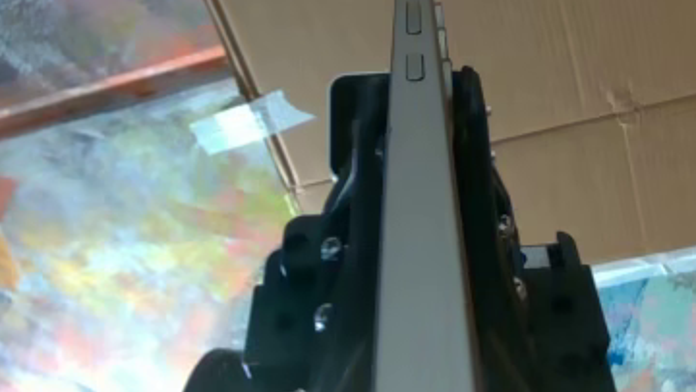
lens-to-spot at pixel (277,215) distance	85.0 centimeters.
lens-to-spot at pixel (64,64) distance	80.6 centimeters.
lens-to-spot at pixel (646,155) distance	70.7 centimeters.
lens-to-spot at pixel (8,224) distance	95.5 centimeters.
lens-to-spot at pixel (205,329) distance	97.3 centimeters.
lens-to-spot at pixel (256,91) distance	76.7 centimeters.
